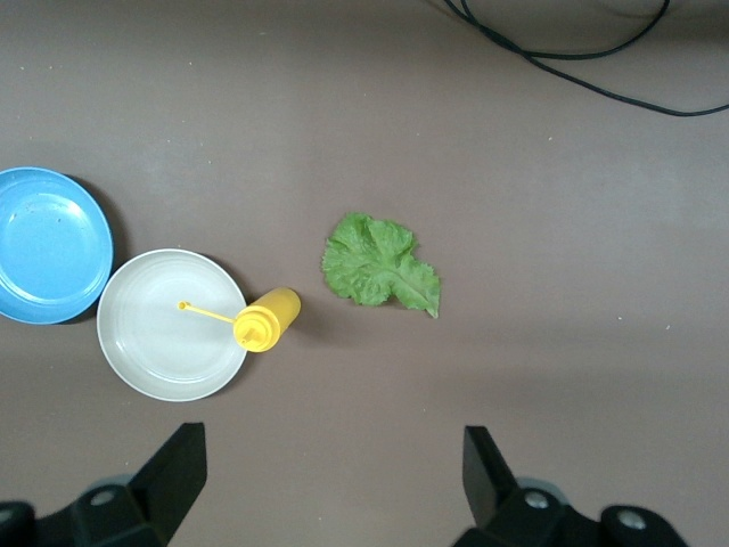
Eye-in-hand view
**Question:** Swinging the camera left or right: which one points it more away from the blue plate near (57,250)?
**Answer:** right

**Question:** If you kept only the pixel columns with index below width / 2, would the blue plate near (57,250) still be visible?
**Answer:** yes

